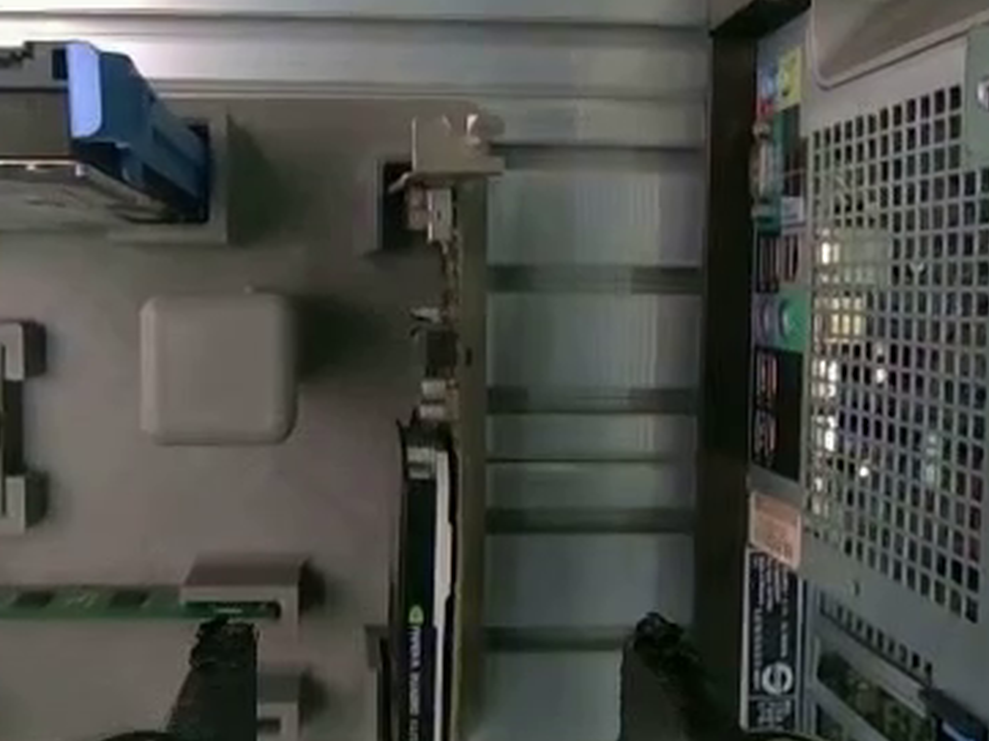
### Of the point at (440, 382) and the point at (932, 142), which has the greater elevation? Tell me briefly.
The point at (932, 142) is higher.

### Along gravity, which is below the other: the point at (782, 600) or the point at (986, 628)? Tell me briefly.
The point at (782, 600) is lower.

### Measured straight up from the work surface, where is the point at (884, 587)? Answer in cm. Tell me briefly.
Its height is 10.2 cm.

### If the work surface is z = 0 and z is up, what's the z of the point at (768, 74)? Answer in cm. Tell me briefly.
Its height is 2.6 cm.

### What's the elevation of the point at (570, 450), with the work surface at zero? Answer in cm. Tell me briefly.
It's 0.0 cm up.

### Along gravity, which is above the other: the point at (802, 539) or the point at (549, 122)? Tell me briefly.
It's the point at (802, 539).

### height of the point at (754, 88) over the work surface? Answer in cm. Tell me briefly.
Its height is 1.9 cm.

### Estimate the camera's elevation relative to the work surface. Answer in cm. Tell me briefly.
It's 35.0 cm up.

